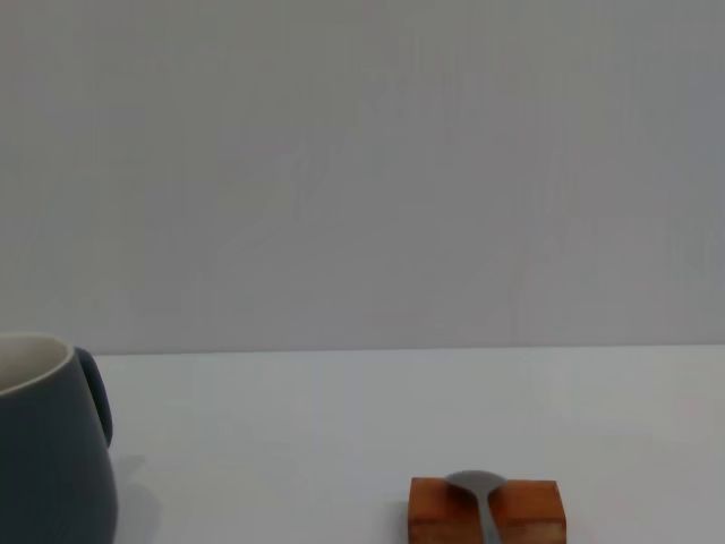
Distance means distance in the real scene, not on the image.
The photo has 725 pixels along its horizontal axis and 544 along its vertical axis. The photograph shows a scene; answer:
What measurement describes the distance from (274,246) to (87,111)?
14.9cm

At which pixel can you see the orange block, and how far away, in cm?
[530,507], 27.2 cm

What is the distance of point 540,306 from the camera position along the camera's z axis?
1.567ft

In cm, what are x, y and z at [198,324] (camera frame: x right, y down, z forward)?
(-12.5, 3.7, 50.2)

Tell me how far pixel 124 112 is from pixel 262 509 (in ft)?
0.913

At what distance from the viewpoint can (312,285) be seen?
48.4 cm

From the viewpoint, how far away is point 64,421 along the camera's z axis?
0.238 m

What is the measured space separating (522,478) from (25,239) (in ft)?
1.228

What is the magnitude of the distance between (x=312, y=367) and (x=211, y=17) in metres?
0.234

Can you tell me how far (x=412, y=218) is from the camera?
46.2cm

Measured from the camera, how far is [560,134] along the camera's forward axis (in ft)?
1.439

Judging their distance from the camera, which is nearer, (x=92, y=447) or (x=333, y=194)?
(x=92, y=447)

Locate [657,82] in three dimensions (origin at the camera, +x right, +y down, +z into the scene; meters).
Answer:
(0.176, -0.118, 0.426)

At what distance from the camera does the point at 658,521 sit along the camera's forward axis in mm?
285

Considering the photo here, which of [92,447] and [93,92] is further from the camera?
[93,92]

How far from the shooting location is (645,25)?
0.415m

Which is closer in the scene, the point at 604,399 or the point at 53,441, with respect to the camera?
the point at 53,441

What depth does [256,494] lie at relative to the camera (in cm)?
31.8
